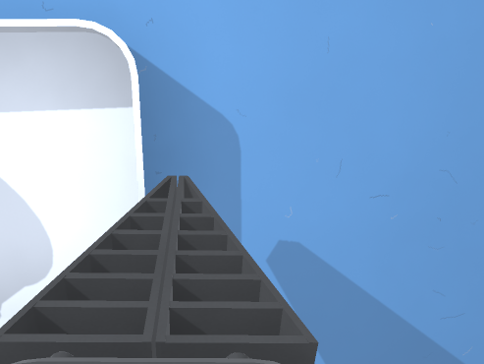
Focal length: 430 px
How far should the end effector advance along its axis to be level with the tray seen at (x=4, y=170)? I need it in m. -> About 0.020 m.
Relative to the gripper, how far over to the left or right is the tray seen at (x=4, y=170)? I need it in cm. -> Roughly 7.6 cm left for the tray seen at (x=4, y=170).
